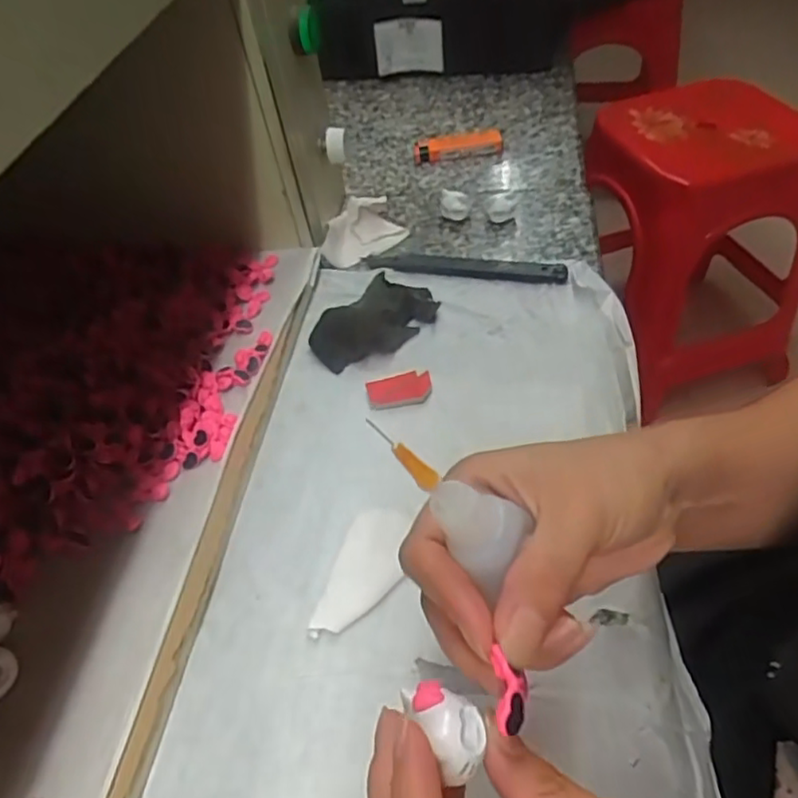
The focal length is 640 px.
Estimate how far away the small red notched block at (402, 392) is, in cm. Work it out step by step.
Opposite edges: (367, 396), (432, 383)
Actual span ≈ 4.1 cm
Apparent span = √((432 − 367)² + (396 − 383)²) = 66 px
Distance = focal length × actual span / apparent span = 640 × 4.1 / 66 = 39.8 cm
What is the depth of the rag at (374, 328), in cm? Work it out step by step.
Opposite edges: (320, 362), (426, 287)
Actual span ≈ 8.5 cm
Apparent span = √((426 − 320)² + (362 − 287)²) = 130 px
Distance = focal length × actual span / apparent span = 640 × 8.5 / 130 = 41.8 cm
